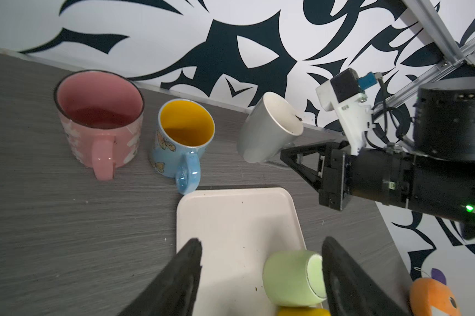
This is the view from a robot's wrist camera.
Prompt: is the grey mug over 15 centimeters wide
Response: No.

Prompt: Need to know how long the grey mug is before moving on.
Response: About 11.3 centimeters.

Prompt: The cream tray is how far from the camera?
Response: About 37.2 centimeters.

